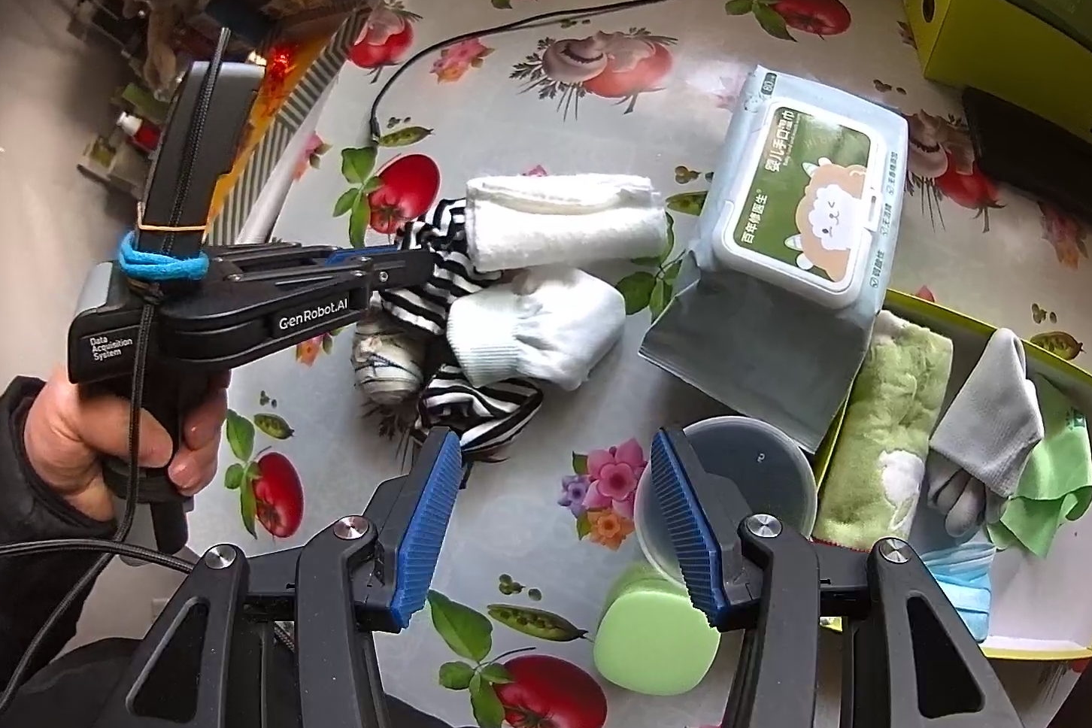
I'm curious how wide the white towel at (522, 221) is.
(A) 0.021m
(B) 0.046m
B

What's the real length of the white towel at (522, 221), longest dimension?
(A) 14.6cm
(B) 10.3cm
B

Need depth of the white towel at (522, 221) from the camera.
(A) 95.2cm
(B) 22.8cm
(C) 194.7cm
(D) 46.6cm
B

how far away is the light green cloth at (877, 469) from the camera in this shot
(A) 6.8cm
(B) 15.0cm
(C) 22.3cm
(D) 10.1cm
B

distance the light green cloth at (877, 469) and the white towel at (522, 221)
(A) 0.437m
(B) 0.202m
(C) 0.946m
B

